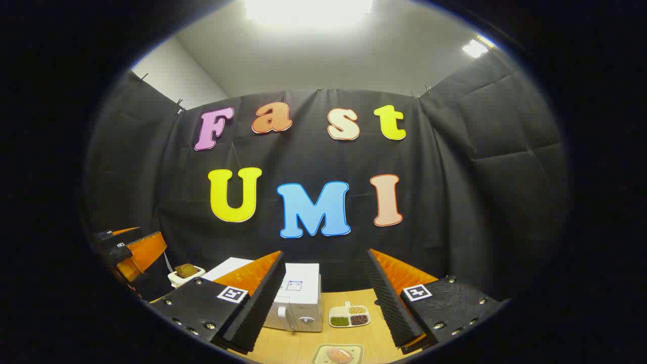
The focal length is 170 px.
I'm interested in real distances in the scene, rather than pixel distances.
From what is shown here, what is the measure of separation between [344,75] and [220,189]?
2097 mm

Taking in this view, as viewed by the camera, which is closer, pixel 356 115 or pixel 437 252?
pixel 437 252

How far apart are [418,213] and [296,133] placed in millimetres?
830

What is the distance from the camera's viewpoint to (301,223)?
30.29 inches

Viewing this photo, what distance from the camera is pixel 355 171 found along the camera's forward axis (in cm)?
82.2

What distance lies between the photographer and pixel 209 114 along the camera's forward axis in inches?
30.41

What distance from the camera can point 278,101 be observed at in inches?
33.81

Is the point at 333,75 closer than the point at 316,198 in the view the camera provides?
No

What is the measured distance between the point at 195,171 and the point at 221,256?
1.818ft

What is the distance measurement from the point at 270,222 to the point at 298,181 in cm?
26.8

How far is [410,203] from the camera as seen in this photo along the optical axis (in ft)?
2.598

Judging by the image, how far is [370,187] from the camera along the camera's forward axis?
812 millimetres

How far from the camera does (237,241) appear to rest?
699 millimetres

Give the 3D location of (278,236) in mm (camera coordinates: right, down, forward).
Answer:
(-228, 284, 738)

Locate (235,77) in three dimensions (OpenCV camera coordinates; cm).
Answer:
(-120.7, -166.8, 146.7)

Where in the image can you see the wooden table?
(298, 349)

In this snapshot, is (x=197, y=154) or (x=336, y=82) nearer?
(x=197, y=154)

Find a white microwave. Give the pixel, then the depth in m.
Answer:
(299, 298), 0.351 m

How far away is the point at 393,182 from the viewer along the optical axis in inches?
32.03
